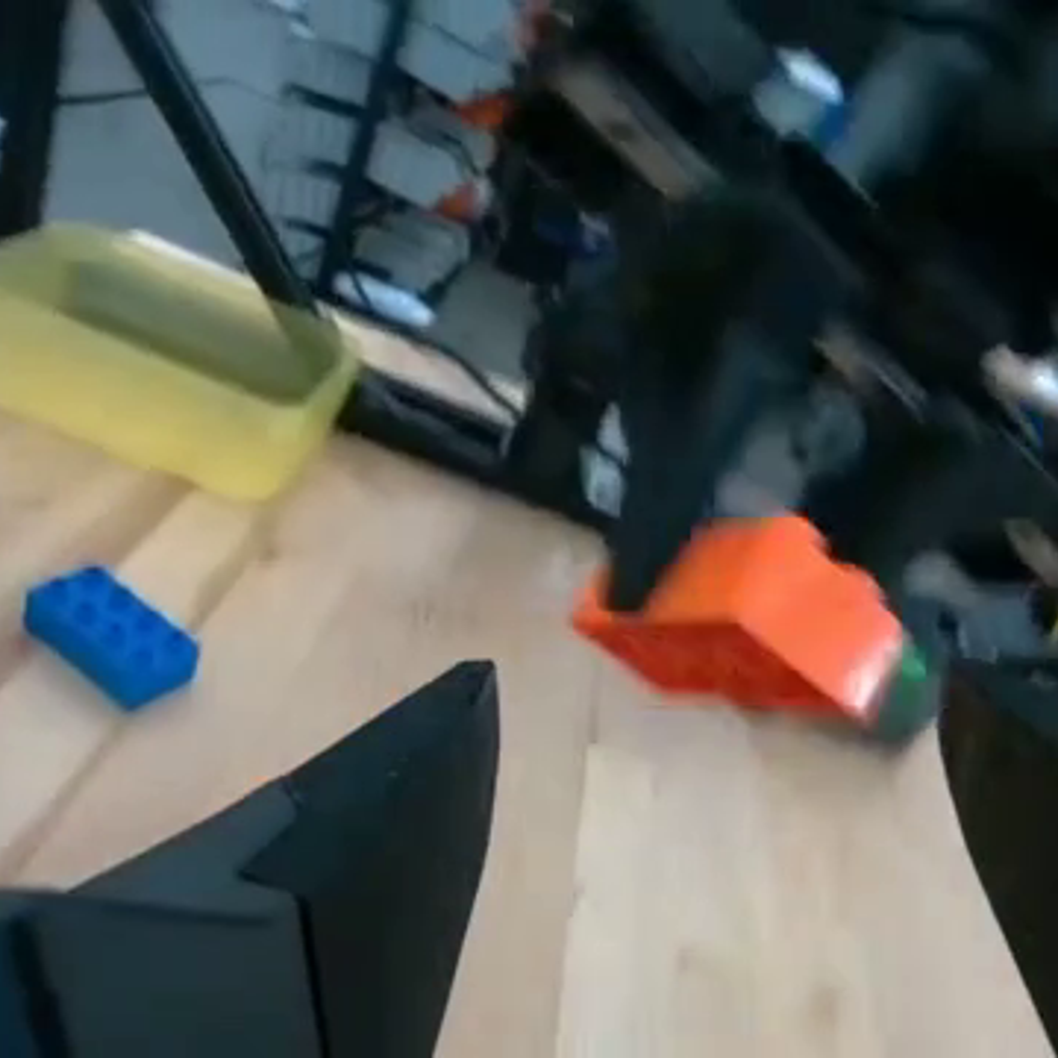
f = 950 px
Turned a quarter turn counterclockwise, would the blue block at (95, 621) sit above the orange block at (768, 630) in the picture? Format: JSON
Answer:
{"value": "no"}
If a second camera were placed far out along the first camera's view direction, facing back at it, which object would it see as closer, the orange block at (768, 630) or the blue block at (95, 621)? Format: JSON
Answer:
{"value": "the blue block"}
If a robot told to pick up whichever of the blue block at (95, 621) or the orange block at (768, 630) is on the right grabbed the wrong one, which did it grab? Format: JSON
Answer:
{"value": "the blue block"}
If the blue block at (95, 621) and the orange block at (768, 630) swapped places, would the blue block at (95, 621) look smaller to the camera afterward? Format: JSON
Answer:
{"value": "no"}
